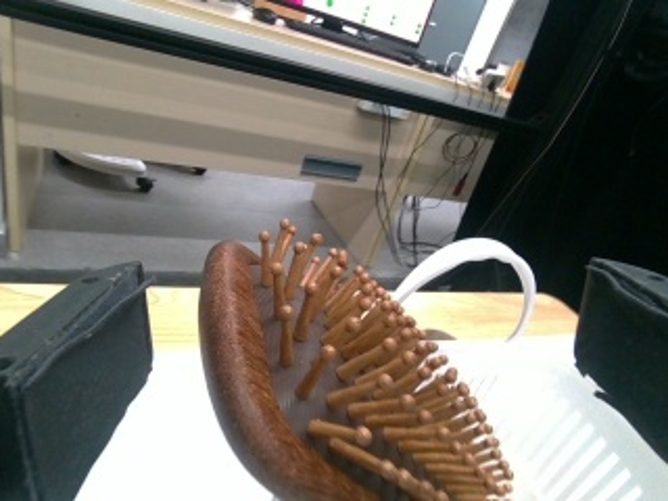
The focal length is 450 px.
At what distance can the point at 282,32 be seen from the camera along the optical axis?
120.7 centimetres

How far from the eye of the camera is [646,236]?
1257mm

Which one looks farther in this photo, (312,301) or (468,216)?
(468,216)

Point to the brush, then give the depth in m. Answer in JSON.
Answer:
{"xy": [332, 385], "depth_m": 0.097}

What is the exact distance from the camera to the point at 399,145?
1.501 m

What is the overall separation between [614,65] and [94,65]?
4.296 ft

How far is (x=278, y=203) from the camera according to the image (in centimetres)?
197.5

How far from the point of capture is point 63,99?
1.089 meters

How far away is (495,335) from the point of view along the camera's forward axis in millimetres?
444

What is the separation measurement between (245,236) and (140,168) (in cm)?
49.2

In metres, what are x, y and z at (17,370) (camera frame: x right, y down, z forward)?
(-0.039, 0.015, 0.054)

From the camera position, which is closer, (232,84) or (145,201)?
(232,84)

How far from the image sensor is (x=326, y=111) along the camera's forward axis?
134.8 centimetres

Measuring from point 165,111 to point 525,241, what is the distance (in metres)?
1.110

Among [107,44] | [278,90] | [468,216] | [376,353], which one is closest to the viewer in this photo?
[376,353]

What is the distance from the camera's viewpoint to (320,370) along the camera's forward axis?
94 millimetres

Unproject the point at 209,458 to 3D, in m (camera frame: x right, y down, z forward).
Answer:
(-0.067, 0.111, 0.239)

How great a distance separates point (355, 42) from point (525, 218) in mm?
749
